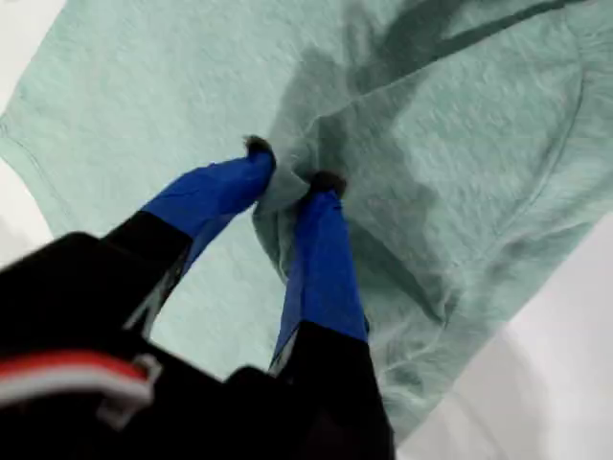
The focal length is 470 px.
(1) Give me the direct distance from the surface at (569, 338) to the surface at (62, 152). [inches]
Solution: 11.9
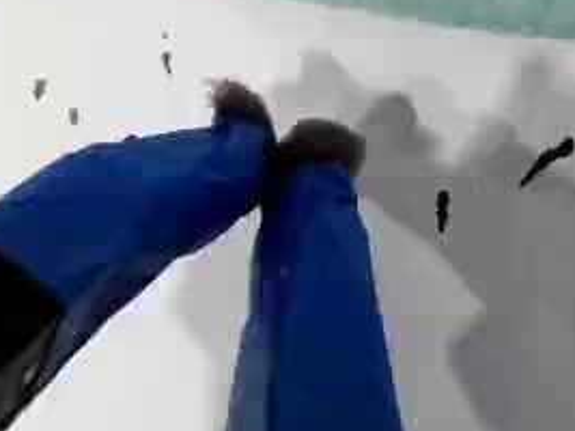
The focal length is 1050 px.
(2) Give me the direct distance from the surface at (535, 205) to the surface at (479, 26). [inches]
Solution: 1.1
